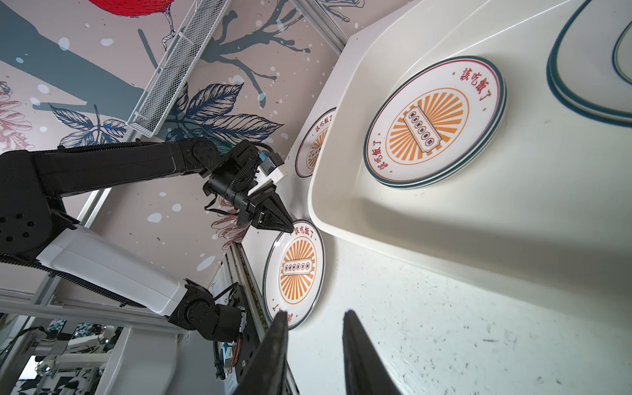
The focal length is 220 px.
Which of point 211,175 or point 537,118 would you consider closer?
point 537,118

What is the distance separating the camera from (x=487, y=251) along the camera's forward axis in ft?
0.681

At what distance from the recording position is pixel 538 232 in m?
0.187

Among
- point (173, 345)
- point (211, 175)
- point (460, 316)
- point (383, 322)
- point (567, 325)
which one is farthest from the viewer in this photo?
point (173, 345)

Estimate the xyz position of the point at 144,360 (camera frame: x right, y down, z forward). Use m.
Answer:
(-0.460, 0.421, 0.597)

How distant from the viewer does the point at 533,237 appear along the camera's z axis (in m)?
0.188

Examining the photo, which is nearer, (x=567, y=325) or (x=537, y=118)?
(x=567, y=325)

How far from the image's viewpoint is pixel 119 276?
35.0cm

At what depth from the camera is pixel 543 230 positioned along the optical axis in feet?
0.605

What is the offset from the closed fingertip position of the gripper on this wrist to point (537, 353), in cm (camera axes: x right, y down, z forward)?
(16.5, 6.0, 6.9)

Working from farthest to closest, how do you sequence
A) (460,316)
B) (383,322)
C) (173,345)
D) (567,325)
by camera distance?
1. (173,345)
2. (383,322)
3. (460,316)
4. (567,325)

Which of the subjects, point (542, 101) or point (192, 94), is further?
point (192, 94)

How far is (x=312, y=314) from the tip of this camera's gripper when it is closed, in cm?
28.4

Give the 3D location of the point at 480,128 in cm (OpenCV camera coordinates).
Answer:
(17.3, -6.4, 23.3)

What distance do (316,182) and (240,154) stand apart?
0.230 meters

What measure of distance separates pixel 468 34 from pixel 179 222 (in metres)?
0.773

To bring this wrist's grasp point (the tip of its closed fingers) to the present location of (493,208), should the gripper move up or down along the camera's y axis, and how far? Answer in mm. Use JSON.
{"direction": "up", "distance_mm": 37}

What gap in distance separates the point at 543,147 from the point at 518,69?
0.337 feet

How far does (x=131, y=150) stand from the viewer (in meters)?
0.372

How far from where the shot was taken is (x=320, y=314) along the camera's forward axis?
0.334 metres

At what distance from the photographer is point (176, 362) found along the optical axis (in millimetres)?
659

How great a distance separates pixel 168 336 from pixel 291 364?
1.921 ft

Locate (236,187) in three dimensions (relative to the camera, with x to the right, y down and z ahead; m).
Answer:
(-0.156, -0.012, 0.439)

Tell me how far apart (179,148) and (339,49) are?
61.1 cm

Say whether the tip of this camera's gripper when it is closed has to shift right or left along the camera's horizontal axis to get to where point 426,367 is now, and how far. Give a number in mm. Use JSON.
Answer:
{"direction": "right", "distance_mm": 106}

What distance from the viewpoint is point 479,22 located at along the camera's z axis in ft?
0.944

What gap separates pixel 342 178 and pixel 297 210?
184mm
